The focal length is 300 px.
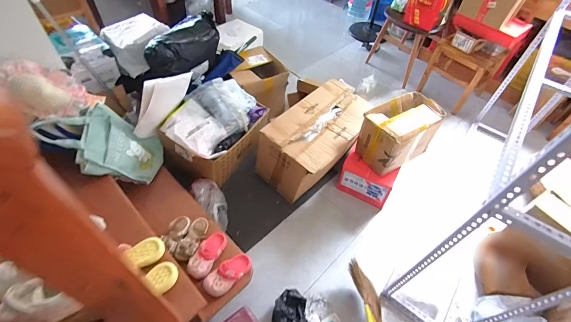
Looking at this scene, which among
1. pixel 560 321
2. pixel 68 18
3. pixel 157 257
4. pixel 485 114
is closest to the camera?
pixel 157 257

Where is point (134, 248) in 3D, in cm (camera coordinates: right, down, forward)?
(-54.1, 31.3, 110.1)

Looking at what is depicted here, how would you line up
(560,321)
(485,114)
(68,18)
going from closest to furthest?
(560,321), (68,18), (485,114)

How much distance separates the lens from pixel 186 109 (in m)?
1.61

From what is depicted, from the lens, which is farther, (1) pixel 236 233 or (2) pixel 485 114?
(2) pixel 485 114

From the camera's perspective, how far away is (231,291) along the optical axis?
3.978 ft

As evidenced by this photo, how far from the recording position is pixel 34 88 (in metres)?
1.24

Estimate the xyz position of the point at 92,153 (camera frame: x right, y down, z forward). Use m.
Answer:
(-0.823, -0.031, 1.310)

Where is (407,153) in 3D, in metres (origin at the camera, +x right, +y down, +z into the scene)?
(0.631, -0.038, 1.540)

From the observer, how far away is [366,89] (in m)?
2.46

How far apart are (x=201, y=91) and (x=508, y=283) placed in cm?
181.1

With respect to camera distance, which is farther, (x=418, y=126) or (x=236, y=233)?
(x=236, y=233)

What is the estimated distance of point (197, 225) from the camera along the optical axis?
4.458 feet

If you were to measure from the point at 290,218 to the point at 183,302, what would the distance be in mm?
763

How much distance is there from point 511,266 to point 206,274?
1417mm

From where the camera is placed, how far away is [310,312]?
134.1 cm

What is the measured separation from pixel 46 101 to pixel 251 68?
1.08 m

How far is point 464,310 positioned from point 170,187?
61.87 inches

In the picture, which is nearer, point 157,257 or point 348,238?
point 157,257

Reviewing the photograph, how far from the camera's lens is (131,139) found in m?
1.50

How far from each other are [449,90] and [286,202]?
5.322 ft

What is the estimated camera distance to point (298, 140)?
1.51 meters

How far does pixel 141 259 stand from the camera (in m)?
1.07
